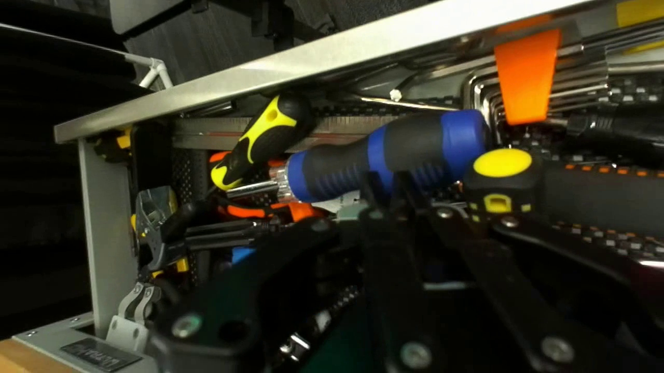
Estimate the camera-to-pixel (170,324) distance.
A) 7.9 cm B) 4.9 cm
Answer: A
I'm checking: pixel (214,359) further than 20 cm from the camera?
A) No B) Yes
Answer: A
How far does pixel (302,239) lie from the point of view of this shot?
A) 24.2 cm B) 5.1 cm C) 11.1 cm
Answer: C
